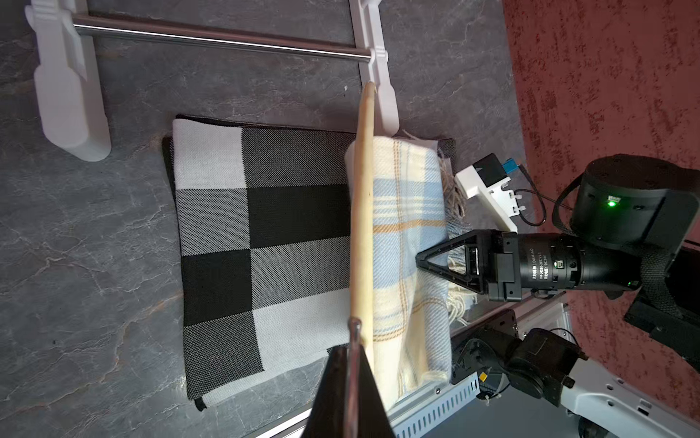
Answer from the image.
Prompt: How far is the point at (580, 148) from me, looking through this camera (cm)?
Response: 54.2

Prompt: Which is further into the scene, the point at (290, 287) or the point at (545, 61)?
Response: point at (545, 61)

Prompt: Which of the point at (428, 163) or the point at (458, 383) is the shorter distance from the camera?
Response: point at (428, 163)

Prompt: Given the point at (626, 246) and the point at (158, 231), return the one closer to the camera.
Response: point at (626, 246)

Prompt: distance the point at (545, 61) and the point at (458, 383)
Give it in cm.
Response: 69.0

